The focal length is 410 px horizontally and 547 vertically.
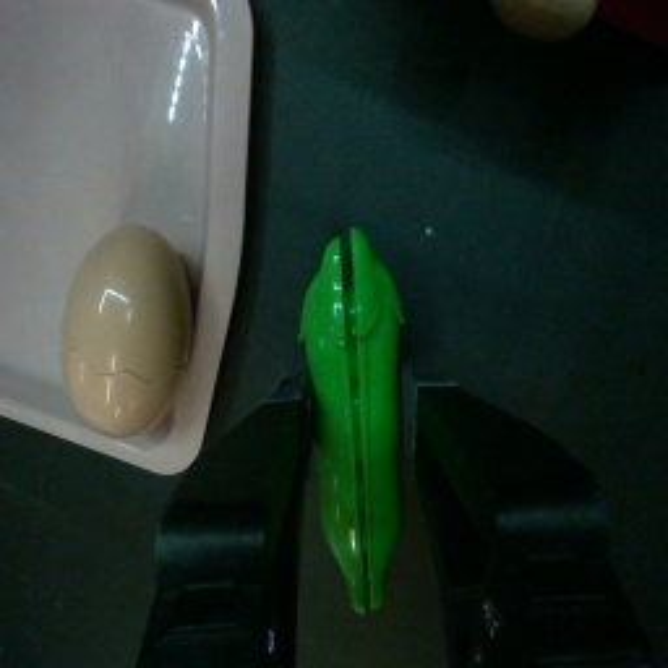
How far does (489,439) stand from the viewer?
0.287ft

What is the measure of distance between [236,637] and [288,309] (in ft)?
0.324

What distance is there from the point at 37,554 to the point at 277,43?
206 millimetres

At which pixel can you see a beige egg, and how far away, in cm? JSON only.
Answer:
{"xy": [126, 327], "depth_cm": 12.3}

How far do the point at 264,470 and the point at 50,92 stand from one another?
147 millimetres

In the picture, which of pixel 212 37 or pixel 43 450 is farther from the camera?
pixel 43 450

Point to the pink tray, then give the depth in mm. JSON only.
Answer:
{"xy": [108, 134], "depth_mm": 152}

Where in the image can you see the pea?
(353, 405)

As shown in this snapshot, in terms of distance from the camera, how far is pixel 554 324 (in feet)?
0.456

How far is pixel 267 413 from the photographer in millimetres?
106

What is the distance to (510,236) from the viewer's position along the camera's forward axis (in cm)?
13.7

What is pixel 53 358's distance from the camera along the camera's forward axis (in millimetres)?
171

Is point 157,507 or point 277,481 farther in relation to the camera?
point 157,507

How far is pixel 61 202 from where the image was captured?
0.159 meters

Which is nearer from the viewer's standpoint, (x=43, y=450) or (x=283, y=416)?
(x=283, y=416)

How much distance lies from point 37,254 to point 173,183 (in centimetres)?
6.6

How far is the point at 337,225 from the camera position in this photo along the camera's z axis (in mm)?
146

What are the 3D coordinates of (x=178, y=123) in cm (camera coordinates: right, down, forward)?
(-5.7, -5.6, 14.6)

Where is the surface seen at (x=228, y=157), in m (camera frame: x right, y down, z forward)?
(-0.037, -0.045, 0.141)

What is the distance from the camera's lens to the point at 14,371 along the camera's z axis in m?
0.174
